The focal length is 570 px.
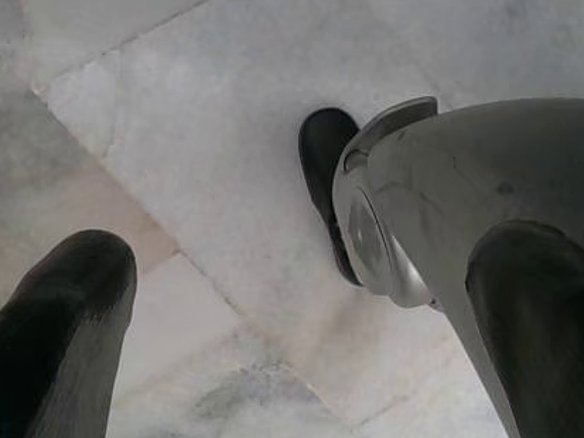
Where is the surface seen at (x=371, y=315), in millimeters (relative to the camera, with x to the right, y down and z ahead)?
(86, 106, 621)

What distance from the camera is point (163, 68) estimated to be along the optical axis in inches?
22.21

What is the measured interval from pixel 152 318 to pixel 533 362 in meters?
0.571

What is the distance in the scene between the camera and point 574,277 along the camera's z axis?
8.1 centimetres

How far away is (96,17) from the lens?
552 mm

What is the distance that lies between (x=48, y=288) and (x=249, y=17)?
1.720 ft

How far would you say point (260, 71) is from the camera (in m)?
0.568

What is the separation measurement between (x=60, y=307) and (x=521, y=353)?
0.066m

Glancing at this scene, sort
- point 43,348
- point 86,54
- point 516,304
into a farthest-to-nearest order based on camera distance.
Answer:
point 86,54, point 516,304, point 43,348

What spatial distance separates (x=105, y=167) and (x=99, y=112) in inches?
2.19

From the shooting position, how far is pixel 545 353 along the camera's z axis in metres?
0.079

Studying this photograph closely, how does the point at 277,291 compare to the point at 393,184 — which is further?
the point at 277,291

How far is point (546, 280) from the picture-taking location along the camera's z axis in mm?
83

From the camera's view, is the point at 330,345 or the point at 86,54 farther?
the point at 330,345

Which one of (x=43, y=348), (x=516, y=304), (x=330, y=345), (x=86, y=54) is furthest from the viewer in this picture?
(x=330, y=345)

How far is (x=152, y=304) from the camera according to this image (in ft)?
2.006

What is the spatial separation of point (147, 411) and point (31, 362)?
62.5cm

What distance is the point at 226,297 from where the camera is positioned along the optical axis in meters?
0.613

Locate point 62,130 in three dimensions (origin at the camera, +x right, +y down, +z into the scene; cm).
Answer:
(-23.2, -8.9, 57.2)

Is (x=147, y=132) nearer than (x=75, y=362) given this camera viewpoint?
No

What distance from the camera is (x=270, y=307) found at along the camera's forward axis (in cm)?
61.6

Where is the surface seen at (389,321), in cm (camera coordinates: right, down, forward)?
(10.6, 11.2, 62.4)

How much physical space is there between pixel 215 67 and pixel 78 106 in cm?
14.4
